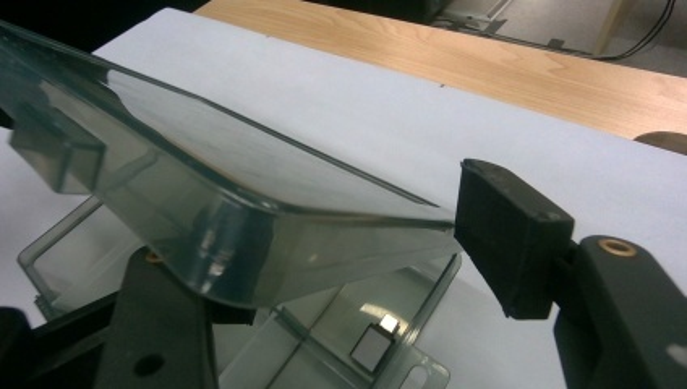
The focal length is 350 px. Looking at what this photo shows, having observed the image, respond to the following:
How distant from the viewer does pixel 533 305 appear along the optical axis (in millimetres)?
84

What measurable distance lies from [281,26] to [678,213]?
0.399 metres

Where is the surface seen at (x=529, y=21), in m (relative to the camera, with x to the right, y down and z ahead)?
(0.780, -0.722, 1.465)

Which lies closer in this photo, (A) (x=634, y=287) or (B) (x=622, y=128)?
(A) (x=634, y=287)

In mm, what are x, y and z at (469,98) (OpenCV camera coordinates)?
(92, -70, 257)

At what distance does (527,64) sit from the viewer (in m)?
0.299

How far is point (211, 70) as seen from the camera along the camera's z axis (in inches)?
13.70

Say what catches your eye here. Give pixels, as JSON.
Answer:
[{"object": "lid", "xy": [201, 177]}]

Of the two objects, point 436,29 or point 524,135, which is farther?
point 436,29

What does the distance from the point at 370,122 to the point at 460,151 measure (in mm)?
70

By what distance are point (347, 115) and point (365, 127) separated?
0.79 inches

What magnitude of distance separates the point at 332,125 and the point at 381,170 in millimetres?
61

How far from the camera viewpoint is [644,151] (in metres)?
0.204

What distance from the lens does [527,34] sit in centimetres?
142.0

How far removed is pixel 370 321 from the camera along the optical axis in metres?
0.176

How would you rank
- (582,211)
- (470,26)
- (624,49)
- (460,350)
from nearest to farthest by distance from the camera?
(460,350), (582,211), (624,49), (470,26)

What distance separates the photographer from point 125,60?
40.1 cm

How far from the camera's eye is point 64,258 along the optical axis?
20.2 cm
